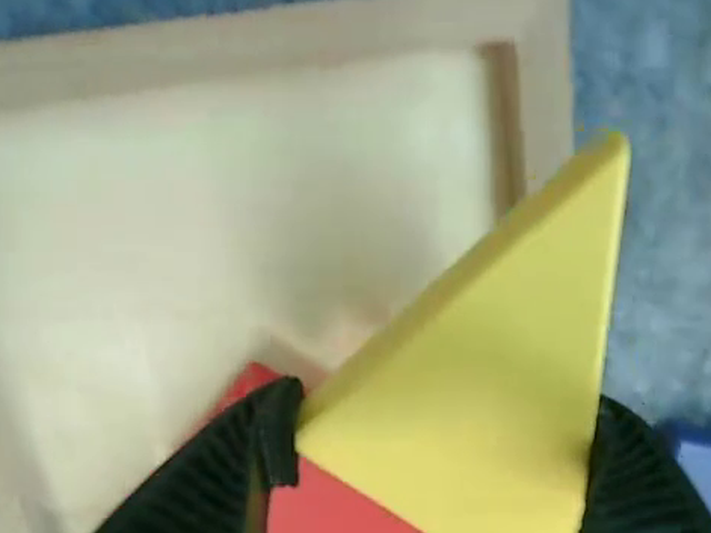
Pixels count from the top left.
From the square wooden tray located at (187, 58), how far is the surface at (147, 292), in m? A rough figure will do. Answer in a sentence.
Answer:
Between the square wooden tray located at (187, 58) and the surface at (147, 292), the distance is 0.04 m.
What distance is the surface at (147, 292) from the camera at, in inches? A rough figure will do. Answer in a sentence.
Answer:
The surface at (147, 292) sits 5 in from the camera.
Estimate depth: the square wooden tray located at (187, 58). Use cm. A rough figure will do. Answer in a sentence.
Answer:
The square wooden tray located at (187, 58) appears at a camera distance of 11 cm.
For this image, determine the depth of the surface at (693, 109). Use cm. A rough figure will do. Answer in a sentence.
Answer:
Looking through the camera, the surface at (693, 109) is about 13 cm away.
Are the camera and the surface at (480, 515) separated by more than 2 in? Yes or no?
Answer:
Yes
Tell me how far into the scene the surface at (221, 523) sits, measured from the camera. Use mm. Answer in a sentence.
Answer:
Looking through the camera, the surface at (221, 523) is about 87 mm away.
